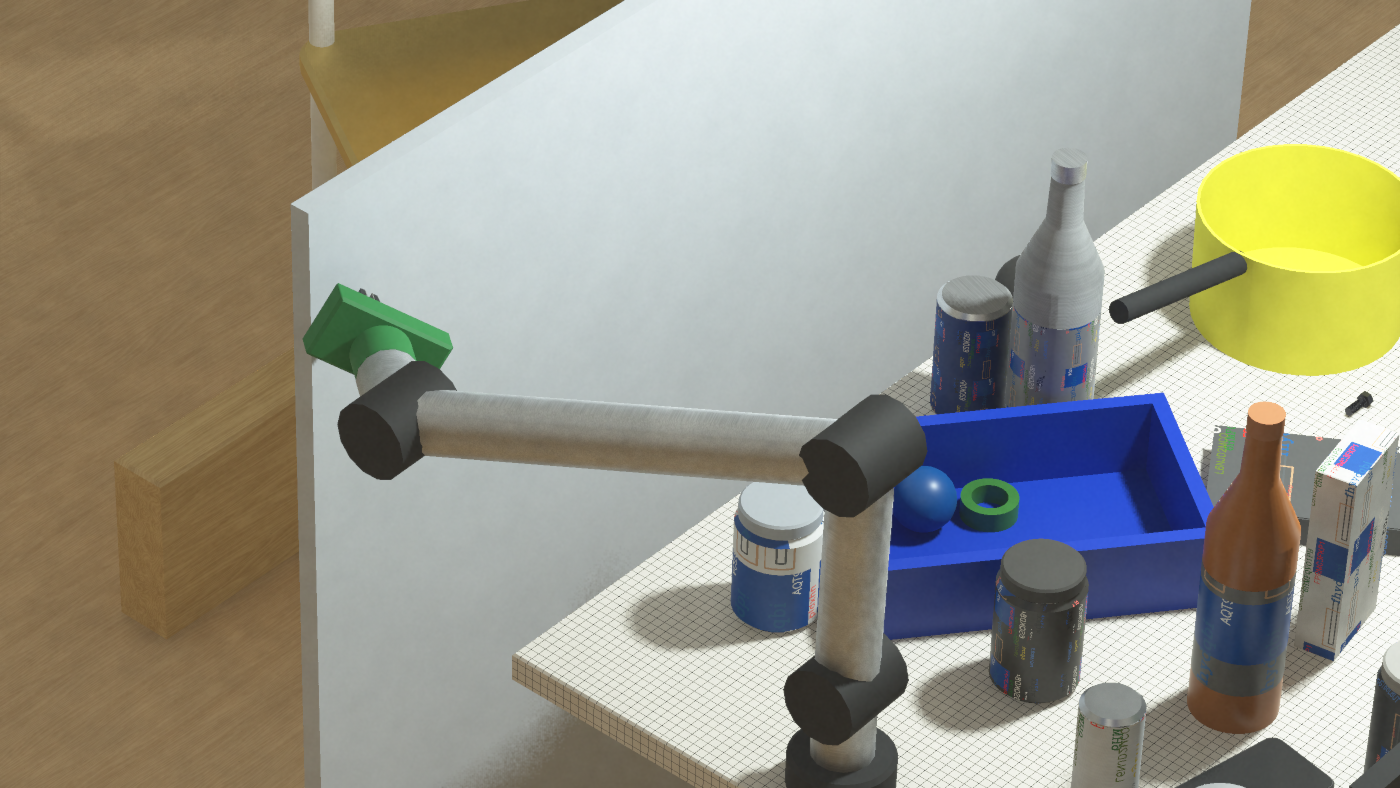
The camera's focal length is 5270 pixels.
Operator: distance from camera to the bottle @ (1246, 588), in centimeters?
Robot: ~421 cm
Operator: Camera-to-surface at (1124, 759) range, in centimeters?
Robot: ~413 cm
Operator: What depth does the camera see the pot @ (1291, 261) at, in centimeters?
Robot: ~482 cm
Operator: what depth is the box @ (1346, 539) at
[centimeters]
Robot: ~430 cm
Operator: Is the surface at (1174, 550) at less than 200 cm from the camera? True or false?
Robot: false
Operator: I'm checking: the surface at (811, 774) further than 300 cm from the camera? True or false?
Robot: true
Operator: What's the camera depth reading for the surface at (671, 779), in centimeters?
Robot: ~510 cm
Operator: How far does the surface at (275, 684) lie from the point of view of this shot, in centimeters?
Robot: ~563 cm
